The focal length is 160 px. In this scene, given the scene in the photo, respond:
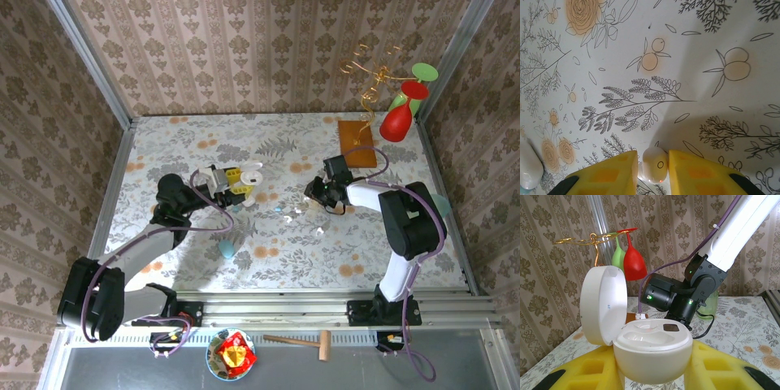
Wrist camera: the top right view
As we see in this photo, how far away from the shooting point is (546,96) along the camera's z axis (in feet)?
0.571

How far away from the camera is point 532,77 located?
186 mm

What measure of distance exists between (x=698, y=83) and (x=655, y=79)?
0.026 metres

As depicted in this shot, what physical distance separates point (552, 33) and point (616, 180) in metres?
0.152

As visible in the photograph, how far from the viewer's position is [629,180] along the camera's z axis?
6.3 cm

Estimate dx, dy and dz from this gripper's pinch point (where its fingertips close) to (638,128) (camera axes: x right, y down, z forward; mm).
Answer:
(-10, -14, 16)

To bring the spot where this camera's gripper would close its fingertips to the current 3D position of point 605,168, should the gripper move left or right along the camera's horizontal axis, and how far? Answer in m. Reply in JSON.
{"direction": "left", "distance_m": 0.022}

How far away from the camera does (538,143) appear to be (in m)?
0.204

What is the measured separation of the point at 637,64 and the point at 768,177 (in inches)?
3.55

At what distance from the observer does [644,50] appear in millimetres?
98

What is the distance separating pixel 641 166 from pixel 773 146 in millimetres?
76

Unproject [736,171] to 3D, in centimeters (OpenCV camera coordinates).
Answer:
(3.5, 3.1, 6.5)

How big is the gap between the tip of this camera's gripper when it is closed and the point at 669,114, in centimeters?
2.7

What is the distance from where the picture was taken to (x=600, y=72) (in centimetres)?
12.1

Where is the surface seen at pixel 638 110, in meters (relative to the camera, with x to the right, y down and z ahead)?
(-0.008, 0.009, 0.107)

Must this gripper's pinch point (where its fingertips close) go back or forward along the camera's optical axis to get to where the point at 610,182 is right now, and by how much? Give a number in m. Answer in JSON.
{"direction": "back", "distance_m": 0.033}

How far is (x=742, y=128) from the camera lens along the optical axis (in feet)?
0.246

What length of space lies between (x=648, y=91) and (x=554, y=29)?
0.116 m

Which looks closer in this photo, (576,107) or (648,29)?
(648,29)

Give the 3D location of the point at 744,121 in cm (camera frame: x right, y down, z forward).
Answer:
(4.4, 1.1, 7.4)

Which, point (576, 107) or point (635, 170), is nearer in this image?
point (635, 170)

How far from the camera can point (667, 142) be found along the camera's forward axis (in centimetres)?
9.8

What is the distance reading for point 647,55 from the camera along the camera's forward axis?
97mm

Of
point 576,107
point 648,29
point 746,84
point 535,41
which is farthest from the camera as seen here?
point 535,41

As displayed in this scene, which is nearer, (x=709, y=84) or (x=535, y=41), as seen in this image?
(x=709, y=84)

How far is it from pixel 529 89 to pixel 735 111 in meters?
0.228

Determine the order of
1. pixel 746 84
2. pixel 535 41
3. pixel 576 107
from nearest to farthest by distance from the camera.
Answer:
pixel 746 84 → pixel 576 107 → pixel 535 41
